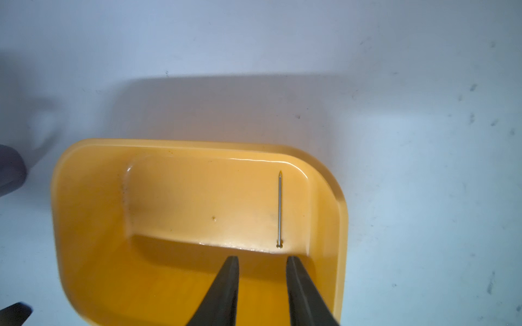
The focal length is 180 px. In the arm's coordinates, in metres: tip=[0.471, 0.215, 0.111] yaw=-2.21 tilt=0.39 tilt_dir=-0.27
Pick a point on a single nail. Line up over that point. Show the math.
Single nail: at (279, 208)
Where the gripper would land: (276, 203)
Gap right in the image: about 0.004 m
Gap up in the image: about -0.005 m
Image right, in the arm's axes = (cos(yaw), sin(yaw)) = (cos(-2.21), sin(-2.21)) = (-0.597, -0.803)
Image up, in the arm's axes = (-sin(yaw), cos(yaw)) = (0.803, -0.597)
Move = gap right * image right + gap up * image up = 0.004 * (-0.597, -0.803) + (-0.005) * (0.803, -0.597) = (-0.006, 0.000) m
New position = tip + move = (0.471, 0.215) + (-0.006, 0.000) = (0.465, 0.215) m
Distance to move = sqrt((-0.006)^2 + 0.000^2) = 0.006 m
Lined up before moving (within 0.02 m)? 0.006 < 0.02, so yes
